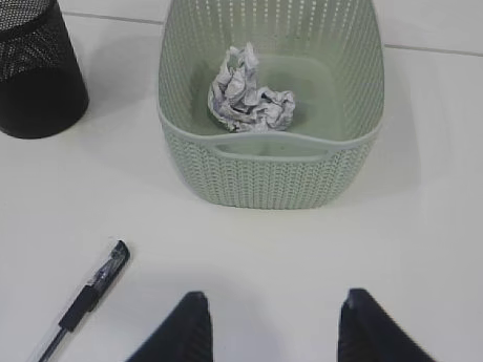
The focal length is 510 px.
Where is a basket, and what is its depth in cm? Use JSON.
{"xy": [310, 25], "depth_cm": 47.2}
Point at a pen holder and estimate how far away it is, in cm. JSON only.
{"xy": [25, 43], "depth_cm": 35.5}
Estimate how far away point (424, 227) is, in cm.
38.8
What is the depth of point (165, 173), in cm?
40.8
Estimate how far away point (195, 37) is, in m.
0.444
